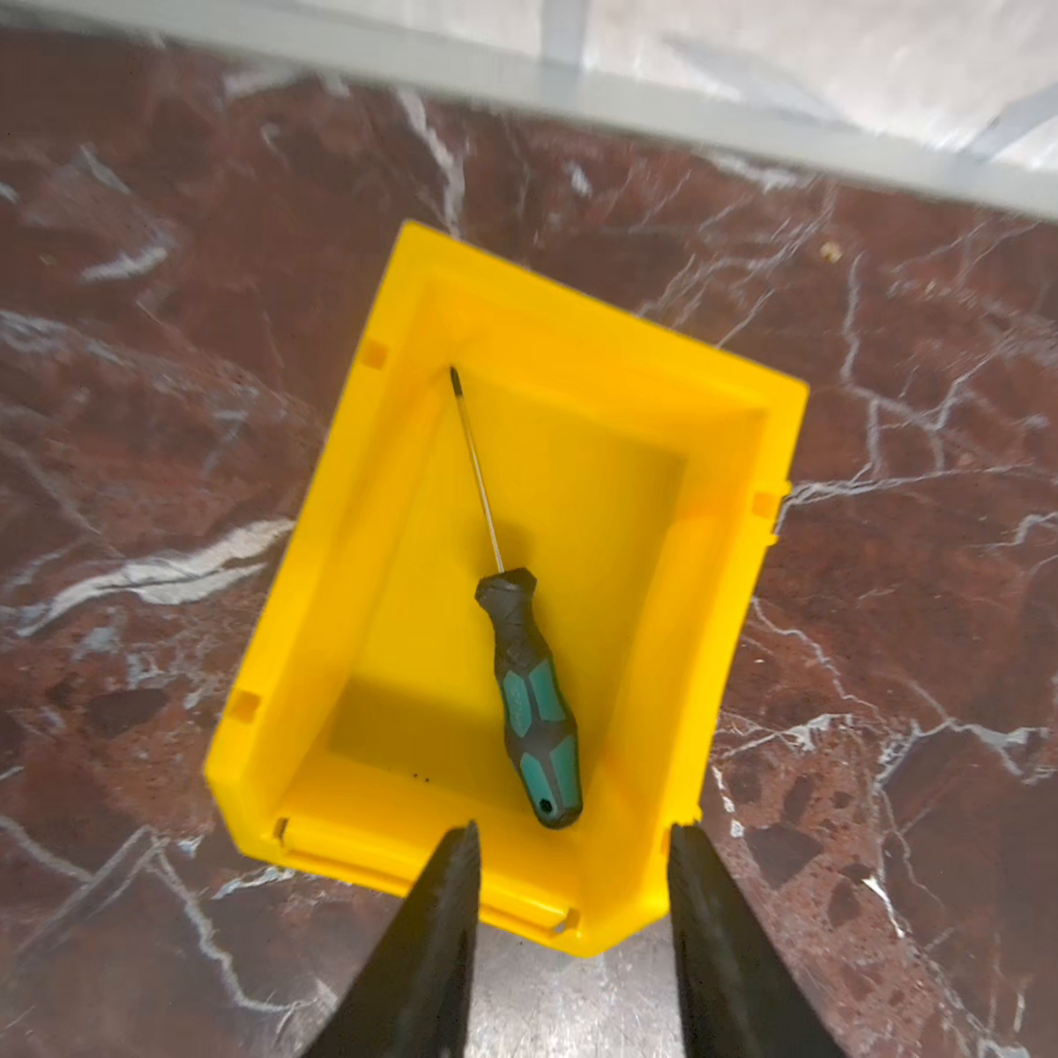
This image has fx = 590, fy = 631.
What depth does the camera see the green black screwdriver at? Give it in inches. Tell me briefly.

It's roughly 7.9 inches from the lens.

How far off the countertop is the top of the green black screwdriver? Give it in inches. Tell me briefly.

It reaches 1.2 inches.

